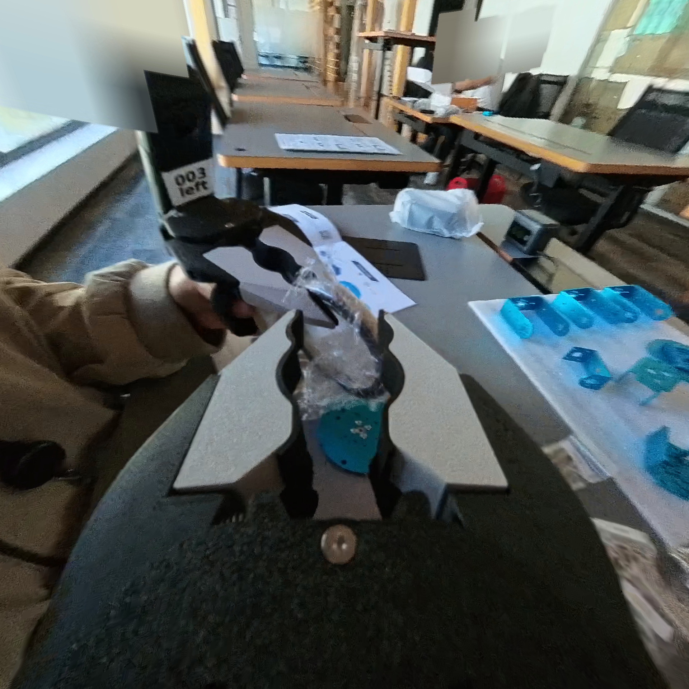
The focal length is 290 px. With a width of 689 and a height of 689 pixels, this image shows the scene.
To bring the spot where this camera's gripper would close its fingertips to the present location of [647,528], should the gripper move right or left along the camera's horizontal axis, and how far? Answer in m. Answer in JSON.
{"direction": "right", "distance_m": 0.245}

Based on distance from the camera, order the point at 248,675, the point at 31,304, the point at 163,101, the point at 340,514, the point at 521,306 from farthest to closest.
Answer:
the point at 521,306 > the point at 31,304 > the point at 340,514 > the point at 163,101 > the point at 248,675

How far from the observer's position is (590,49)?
360.8 cm

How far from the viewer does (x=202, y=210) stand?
22.6 centimetres

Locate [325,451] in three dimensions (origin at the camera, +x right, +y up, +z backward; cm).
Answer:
(-1.7, -9.6, -25.9)

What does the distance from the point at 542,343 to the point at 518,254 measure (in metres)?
0.26

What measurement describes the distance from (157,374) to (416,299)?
350 millimetres

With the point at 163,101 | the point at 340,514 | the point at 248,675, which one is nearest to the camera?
the point at 248,675

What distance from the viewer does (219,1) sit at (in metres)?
4.91

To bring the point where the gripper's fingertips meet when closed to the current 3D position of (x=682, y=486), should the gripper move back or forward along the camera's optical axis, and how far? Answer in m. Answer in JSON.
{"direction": "forward", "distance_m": 0.100}

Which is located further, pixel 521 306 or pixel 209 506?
pixel 521 306

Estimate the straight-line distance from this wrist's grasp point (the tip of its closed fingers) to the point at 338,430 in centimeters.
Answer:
15.6

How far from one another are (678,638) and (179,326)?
0.44 metres

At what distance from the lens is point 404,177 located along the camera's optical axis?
45.66 inches

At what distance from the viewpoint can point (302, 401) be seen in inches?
7.56

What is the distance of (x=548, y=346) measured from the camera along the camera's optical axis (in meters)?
0.38

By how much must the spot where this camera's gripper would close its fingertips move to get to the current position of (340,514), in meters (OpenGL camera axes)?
(-0.003, -0.149, -0.077)

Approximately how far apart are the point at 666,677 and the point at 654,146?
8.173ft

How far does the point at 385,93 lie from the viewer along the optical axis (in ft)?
14.48

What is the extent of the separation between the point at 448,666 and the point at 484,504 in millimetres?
28

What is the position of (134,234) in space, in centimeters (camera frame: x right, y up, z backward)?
(-149.2, 78.2, -205.0)

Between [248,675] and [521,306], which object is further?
[521,306]

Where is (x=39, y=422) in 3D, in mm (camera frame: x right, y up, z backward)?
(-232, -59, -220)

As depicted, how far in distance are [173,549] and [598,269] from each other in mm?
734

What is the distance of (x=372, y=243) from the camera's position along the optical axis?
556 millimetres

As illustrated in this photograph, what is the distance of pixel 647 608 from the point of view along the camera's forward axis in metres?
0.20

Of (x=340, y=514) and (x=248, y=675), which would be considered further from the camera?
(x=340, y=514)
